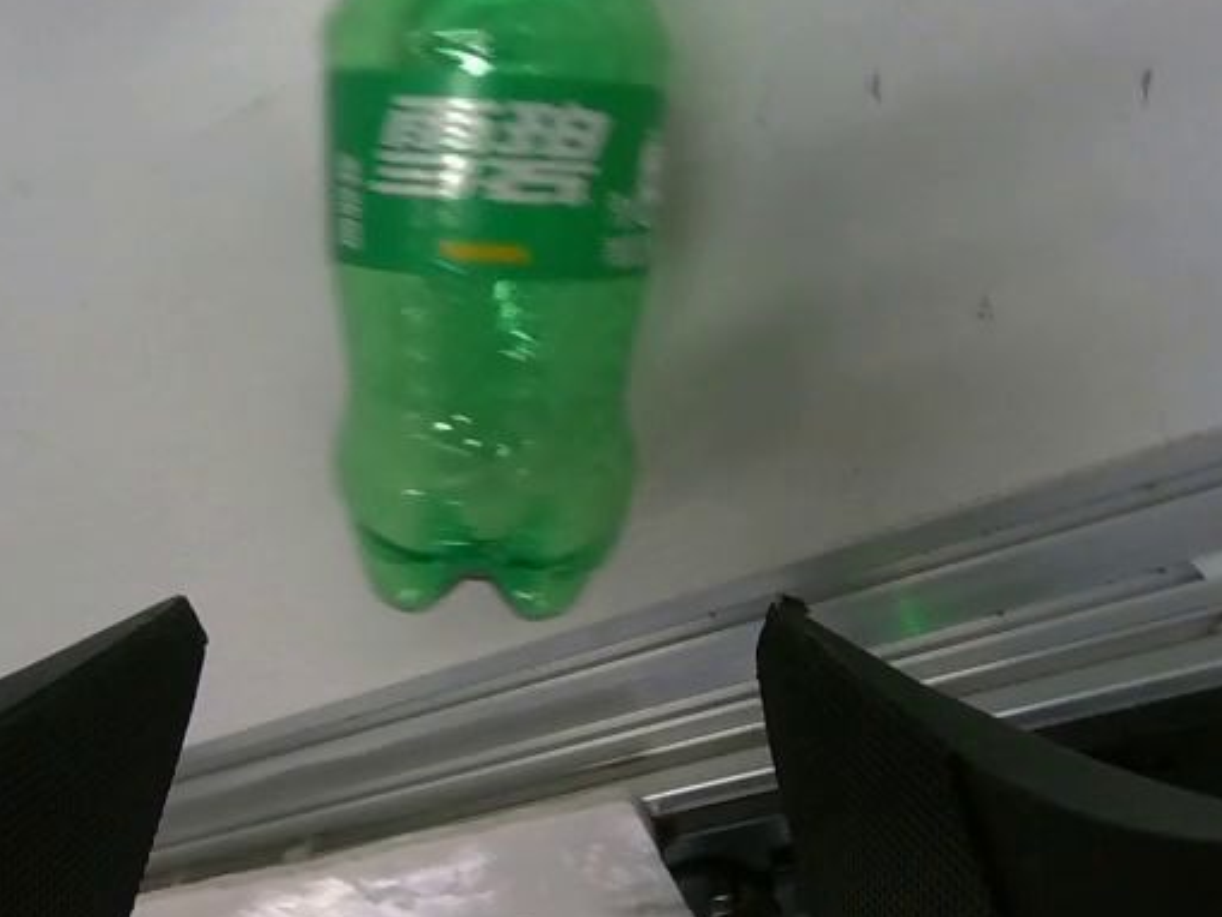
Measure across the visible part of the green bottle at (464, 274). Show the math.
Actual size ≈ 5.6 cm
Edge pixels: (337, 274), (647, 274)
Size in the image = 647 − 337 = 310 px
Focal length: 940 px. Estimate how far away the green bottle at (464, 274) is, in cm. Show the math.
Distance = focal length × actual size / size in the image = 940 × 5.6 / 310 = 17.0 cm
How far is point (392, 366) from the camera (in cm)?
16.4
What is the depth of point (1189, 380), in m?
0.211
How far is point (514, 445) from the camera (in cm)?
16.9
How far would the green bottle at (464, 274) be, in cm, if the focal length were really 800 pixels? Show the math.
Distance = focal length × actual size / size in the image = 800 × 5.6 / 310 = 14.5 cm
